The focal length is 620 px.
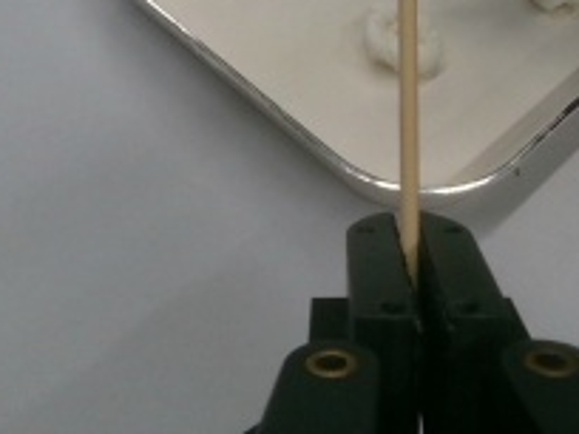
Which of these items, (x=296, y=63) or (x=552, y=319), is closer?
(x=552, y=319)

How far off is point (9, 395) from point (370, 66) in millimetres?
125

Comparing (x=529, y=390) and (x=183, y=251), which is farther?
(x=183, y=251)

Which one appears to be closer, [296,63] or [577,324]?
[577,324]

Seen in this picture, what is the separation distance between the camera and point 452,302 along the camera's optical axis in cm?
7.5

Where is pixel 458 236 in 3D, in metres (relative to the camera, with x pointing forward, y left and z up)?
(0.090, -0.025, -0.003)

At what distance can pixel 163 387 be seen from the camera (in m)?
0.135

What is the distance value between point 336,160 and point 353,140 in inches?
1.04

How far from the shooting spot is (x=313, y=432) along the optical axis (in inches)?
2.33

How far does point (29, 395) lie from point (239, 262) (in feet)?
0.175

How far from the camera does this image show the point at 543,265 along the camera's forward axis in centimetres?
14.9

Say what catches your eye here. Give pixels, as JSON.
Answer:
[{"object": "thin wooden skewer", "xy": [407, 60]}]

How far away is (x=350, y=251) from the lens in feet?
0.298

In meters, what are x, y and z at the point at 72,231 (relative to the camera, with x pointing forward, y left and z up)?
(0.155, 0.053, -0.004)

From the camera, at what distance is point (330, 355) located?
72 millimetres

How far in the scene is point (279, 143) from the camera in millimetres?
169

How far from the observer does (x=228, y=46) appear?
0.608 feet
